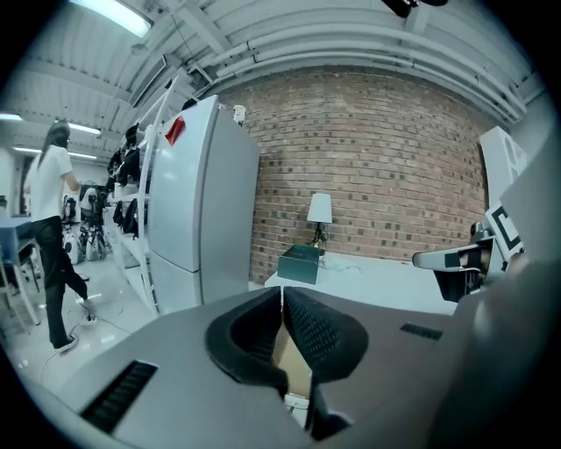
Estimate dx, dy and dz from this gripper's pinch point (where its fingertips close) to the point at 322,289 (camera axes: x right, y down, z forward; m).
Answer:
(0.132, 0.175, 0.301)

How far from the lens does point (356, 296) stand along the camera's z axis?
361 mm

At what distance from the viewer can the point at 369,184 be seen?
0.84 meters

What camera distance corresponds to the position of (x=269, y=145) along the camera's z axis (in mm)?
1080

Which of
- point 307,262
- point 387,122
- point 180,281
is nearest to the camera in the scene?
point 307,262

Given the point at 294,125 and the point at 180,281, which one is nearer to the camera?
the point at 180,281

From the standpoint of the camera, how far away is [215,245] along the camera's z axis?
0.67 metres

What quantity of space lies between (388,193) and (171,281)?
1.55 m

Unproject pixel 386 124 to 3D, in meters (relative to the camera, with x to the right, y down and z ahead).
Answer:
(0.867, -0.815, 0.765)

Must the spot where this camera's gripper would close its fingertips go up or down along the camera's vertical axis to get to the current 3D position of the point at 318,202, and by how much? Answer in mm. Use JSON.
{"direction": "up", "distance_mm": 185}

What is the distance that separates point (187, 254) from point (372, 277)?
33.90 inches

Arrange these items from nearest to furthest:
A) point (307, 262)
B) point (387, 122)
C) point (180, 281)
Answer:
1. point (307, 262)
2. point (180, 281)
3. point (387, 122)

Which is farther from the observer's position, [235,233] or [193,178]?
[235,233]

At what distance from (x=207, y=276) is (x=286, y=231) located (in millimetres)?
646

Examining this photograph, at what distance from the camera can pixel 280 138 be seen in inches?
41.15

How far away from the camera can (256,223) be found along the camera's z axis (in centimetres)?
113.2

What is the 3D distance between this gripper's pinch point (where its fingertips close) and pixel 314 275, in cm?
37.5

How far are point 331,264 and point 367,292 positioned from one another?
0.22m

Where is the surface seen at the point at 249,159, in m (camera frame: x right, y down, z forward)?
(-0.227, -0.458, 0.885)

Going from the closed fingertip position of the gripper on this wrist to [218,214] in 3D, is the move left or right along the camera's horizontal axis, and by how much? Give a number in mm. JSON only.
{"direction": "left", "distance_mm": 343}

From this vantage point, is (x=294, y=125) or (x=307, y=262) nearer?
(x=307, y=262)

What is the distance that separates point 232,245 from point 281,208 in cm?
47.8

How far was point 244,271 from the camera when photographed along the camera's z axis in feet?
3.33

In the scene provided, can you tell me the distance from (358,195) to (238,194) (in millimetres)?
838

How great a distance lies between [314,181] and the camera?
0.97m

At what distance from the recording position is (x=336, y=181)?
0.92 metres

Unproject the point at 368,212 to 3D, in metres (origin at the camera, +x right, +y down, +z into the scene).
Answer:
(0.633, -0.072, 0.853)
